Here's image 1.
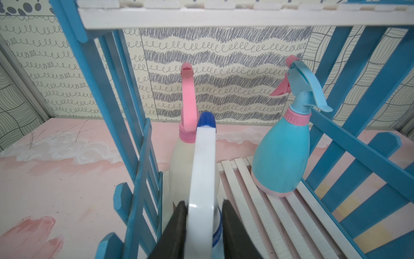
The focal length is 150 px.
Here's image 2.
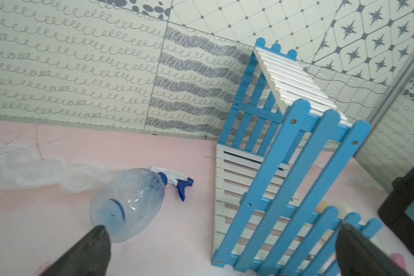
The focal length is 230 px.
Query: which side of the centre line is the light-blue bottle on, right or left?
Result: Left.
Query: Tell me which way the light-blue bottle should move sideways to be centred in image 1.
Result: Left.
